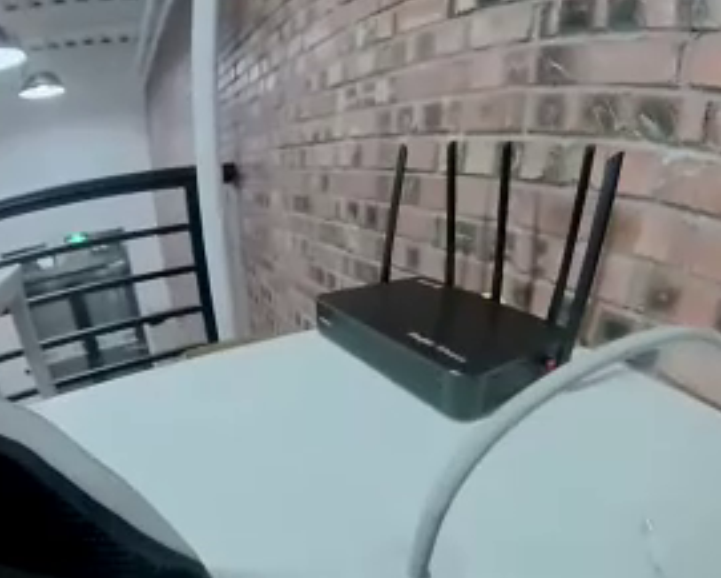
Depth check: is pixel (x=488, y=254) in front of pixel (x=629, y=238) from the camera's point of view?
Nope

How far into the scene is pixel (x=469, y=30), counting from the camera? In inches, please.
21.5

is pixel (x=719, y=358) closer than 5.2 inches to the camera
Nope

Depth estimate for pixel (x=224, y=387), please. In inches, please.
14.3

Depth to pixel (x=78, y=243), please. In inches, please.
61.9

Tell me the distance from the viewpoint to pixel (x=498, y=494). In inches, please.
8.7

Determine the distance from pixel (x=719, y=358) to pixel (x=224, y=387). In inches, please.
19.0

